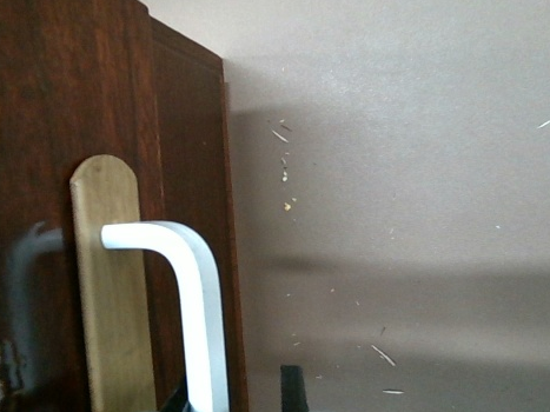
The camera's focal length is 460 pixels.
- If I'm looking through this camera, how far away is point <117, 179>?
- 146 mm
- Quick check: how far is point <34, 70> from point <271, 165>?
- 165 mm
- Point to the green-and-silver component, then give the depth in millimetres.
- This image doesn't seem to have a green-and-silver component in it.
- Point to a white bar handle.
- <201, 325>
